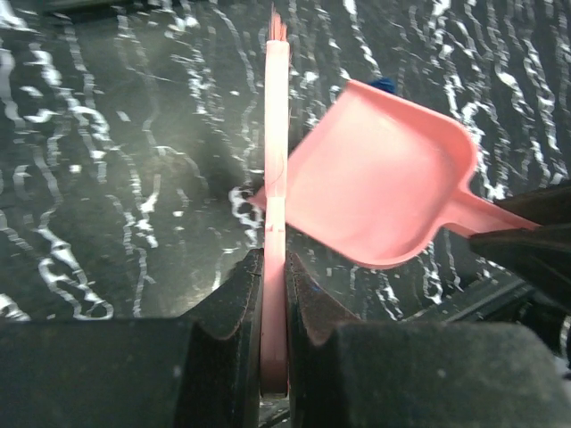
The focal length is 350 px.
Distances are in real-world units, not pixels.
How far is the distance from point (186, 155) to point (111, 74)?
0.091 metres

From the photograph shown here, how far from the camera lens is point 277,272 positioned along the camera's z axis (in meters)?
0.127

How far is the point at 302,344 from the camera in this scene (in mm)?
67

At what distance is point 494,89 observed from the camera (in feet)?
1.457

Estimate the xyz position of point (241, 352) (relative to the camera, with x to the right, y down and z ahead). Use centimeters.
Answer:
(-0.7, 2.6, 6.7)

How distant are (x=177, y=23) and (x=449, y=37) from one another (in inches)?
12.59

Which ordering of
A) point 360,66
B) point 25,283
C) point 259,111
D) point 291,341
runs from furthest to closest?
point 360,66, point 259,111, point 25,283, point 291,341

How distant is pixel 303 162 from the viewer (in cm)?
27.1

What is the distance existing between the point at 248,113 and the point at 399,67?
7.46 inches

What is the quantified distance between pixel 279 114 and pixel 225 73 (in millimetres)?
214

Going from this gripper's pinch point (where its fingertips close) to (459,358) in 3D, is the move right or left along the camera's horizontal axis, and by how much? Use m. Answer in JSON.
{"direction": "right", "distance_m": 0.018}

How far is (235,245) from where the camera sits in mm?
334

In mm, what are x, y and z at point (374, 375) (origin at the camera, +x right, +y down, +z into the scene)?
(9, 15, 32)

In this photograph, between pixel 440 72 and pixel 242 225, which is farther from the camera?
pixel 440 72

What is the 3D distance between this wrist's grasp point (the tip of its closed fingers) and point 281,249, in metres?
0.017

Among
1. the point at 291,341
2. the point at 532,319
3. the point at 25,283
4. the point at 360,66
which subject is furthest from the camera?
the point at 532,319

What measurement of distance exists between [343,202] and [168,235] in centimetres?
15.9

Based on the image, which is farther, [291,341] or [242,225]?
[242,225]

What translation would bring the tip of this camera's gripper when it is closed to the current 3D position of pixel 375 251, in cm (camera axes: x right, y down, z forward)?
(6.9, 0.6, 9.6)

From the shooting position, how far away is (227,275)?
0.331 meters

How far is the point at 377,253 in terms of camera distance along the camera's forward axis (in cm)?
24.4

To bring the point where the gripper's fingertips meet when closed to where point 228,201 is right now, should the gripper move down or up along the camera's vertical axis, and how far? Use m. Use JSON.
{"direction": "up", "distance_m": 0.033}

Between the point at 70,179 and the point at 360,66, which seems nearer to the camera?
the point at 70,179

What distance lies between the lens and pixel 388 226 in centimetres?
25.8

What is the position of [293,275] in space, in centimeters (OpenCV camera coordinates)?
(0.5, 1.9, 11.3)

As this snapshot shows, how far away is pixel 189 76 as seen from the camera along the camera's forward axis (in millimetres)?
318

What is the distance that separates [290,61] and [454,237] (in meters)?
0.282
